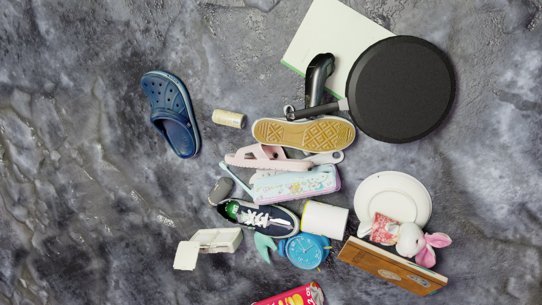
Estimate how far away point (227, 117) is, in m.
0.978
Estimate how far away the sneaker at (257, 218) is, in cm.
101.8
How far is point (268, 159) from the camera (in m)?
0.924
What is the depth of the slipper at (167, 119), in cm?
102.4
